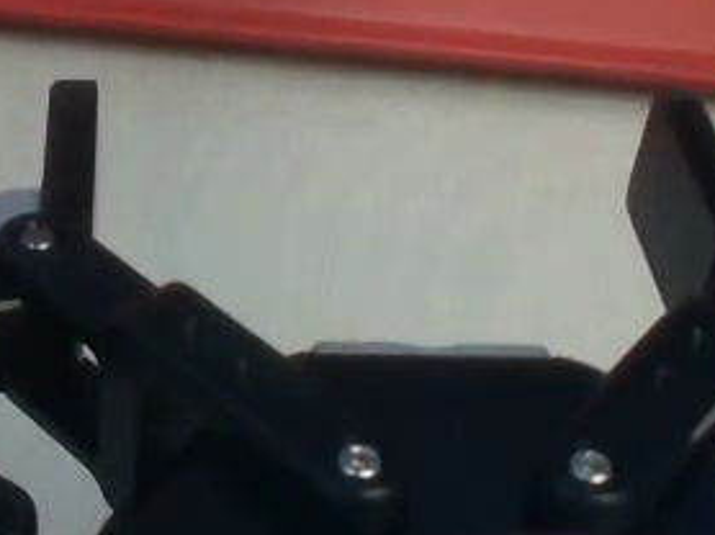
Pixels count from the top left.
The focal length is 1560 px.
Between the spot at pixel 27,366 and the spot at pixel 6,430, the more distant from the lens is the spot at pixel 6,430.
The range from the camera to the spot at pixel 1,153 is 0.38 metres.
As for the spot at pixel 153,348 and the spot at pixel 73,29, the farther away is the spot at pixel 73,29.
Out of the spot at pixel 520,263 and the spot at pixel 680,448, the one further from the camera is the spot at pixel 520,263.
